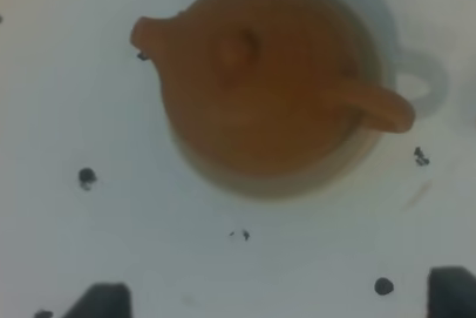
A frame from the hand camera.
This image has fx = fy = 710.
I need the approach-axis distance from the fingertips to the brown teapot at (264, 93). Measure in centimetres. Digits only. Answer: 16.0
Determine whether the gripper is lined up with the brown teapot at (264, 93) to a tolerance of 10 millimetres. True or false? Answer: false
